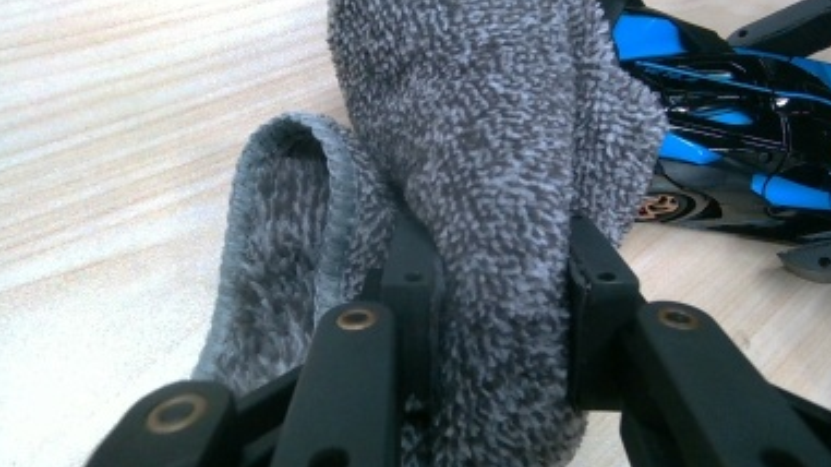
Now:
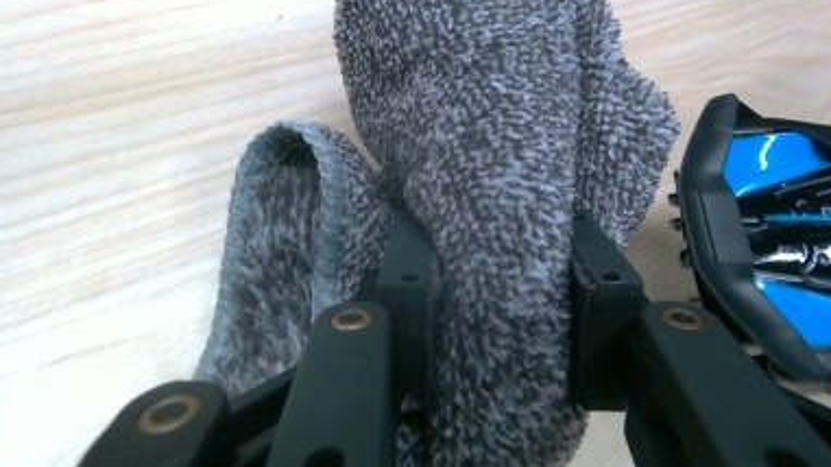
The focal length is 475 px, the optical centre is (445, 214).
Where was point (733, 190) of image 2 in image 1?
moved
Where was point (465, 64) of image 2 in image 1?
moved
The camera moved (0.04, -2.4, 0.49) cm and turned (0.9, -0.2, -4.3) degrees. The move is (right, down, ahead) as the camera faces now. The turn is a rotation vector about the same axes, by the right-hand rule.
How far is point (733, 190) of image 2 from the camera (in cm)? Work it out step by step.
Same point in image 1: it moved, so can't triangulate
Depth by eye ~ 10.9 cm
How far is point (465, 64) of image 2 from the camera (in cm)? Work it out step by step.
Same point in image 1: it moved, so can't triangulate
Depth by eye ~ 8.3 cm
